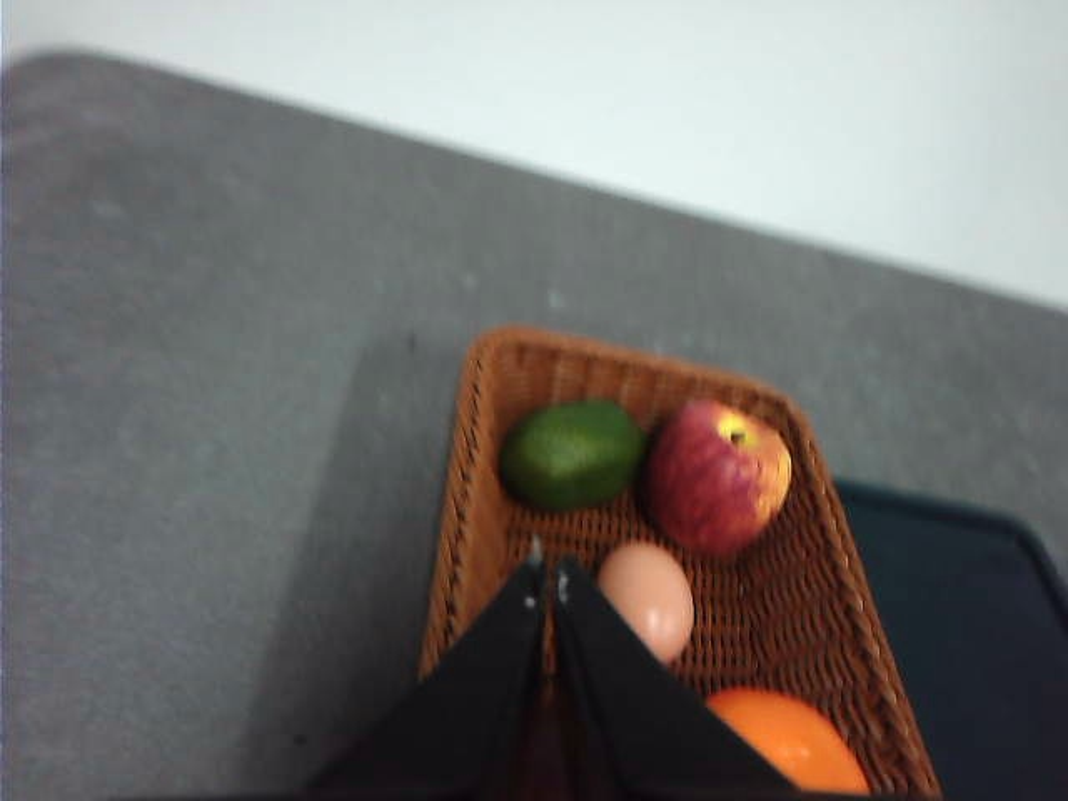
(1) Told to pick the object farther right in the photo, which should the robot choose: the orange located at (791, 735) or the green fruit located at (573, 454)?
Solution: The orange
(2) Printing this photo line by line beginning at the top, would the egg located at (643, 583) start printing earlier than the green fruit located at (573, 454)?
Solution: No
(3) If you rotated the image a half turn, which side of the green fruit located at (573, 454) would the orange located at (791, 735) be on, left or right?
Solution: Left
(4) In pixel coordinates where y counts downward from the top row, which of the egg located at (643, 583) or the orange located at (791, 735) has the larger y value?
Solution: The orange
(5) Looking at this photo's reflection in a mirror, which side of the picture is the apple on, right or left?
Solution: Left
